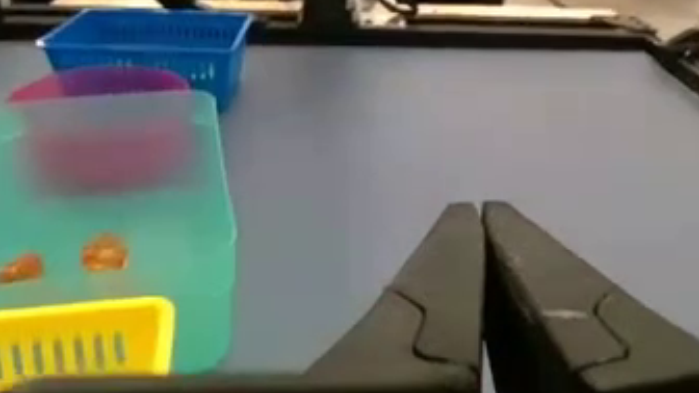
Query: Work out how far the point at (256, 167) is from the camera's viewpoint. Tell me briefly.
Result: About 482 mm.
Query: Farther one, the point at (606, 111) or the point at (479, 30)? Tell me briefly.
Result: The point at (479, 30), by depth.
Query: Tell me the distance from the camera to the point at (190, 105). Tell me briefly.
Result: Its depth is about 432 mm.
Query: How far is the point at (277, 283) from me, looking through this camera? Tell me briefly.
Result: The depth is 366 mm.
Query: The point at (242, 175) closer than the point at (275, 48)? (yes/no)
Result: Yes
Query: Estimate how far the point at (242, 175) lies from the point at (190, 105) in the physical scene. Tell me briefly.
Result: Somewhere around 64 mm.
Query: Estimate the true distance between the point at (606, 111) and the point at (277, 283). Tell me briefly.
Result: Best guess: 357 mm.
